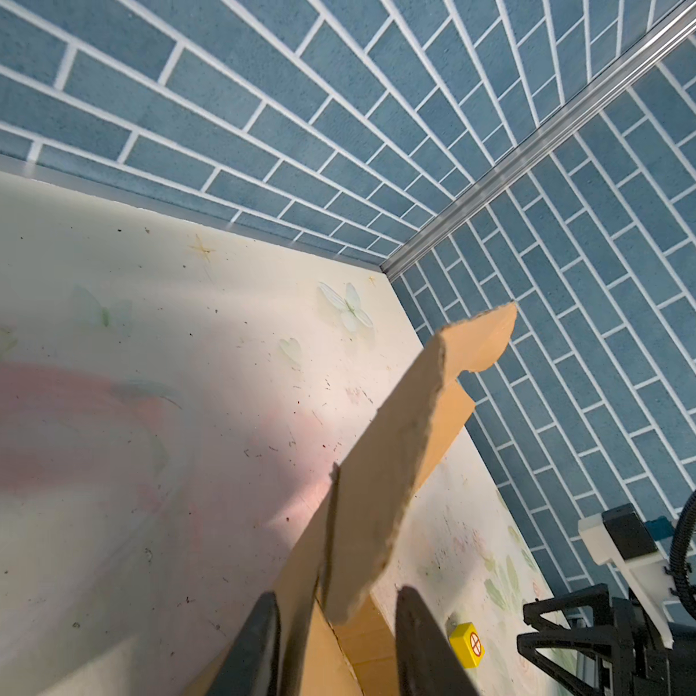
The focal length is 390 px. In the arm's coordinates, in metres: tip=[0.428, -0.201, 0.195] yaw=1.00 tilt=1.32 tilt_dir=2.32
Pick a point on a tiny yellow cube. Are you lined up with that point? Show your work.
Tiny yellow cube: at (465, 641)
Going straight down, the gripper lands at: (66, 694)
Gap right in the image: about 0.355 m
Gap up in the image: about 0.067 m
Image right, in the arm's axes = (cos(yaw), sin(yaw)) = (cos(1.00), sin(1.00)) = (0.540, 0.841)
Image up, in the arm's axes = (-sin(yaw), cos(yaw)) = (-0.841, 0.540)
Move = gap right * image right + gap up * image up = 0.355 * (0.540, 0.841) + 0.067 * (-0.841, 0.540) = (0.135, 0.335) m
New position = tip + move = (0.428, -0.201) + (0.135, 0.335) = (0.563, 0.134) m
Length of the move = sqrt(0.135^2 + 0.335^2) = 0.361 m
Lined up (within 0.02 m)? 0.361 >= 0.02, so no
